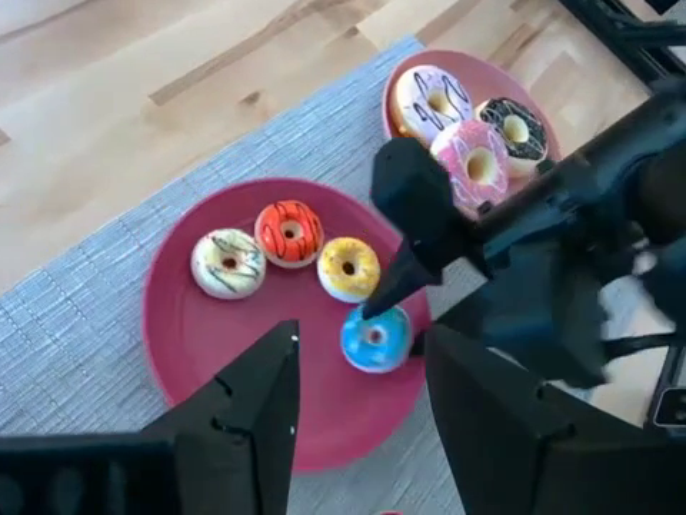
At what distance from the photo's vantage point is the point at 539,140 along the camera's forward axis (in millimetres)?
502

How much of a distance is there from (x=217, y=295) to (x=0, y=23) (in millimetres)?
248

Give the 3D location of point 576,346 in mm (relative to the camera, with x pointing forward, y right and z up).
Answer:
(216, 108, -41)

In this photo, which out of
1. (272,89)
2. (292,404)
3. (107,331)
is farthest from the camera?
(272,89)

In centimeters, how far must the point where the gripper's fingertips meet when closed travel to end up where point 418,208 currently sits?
16.0

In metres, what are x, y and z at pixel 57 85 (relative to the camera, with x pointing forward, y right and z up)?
(0.324, -0.205, 0.124)

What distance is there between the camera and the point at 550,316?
213 millimetres

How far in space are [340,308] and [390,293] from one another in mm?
71

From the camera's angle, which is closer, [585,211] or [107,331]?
[585,211]

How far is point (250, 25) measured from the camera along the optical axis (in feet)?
1.401

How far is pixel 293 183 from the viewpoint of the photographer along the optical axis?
0.366 m

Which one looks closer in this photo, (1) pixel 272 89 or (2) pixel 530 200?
(2) pixel 530 200

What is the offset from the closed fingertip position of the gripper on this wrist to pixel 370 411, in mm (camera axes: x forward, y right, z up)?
(225, 14, -91)

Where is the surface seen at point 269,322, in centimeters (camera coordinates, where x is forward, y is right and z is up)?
(33.6, -5.4, -4.7)

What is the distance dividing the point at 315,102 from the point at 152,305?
247 millimetres

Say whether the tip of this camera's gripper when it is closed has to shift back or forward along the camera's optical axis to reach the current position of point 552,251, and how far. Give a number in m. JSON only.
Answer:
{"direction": "forward", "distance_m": 0.126}

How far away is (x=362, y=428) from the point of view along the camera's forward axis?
12.78 inches

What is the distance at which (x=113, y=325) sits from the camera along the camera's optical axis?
0.291m

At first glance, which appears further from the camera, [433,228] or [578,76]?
[578,76]

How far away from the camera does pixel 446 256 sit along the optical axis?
11.06 inches

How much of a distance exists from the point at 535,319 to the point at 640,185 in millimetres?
76

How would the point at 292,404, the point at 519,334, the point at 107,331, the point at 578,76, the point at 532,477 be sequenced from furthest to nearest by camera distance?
1. the point at 578,76
2. the point at 107,331
3. the point at 519,334
4. the point at 292,404
5. the point at 532,477

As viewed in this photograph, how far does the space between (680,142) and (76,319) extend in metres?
0.335

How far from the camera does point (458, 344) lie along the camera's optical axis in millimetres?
94

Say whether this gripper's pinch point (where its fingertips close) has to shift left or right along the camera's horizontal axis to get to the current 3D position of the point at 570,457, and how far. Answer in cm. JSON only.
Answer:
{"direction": "right", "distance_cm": 2.1}

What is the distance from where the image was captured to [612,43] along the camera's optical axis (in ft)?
2.439

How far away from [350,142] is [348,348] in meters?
0.203
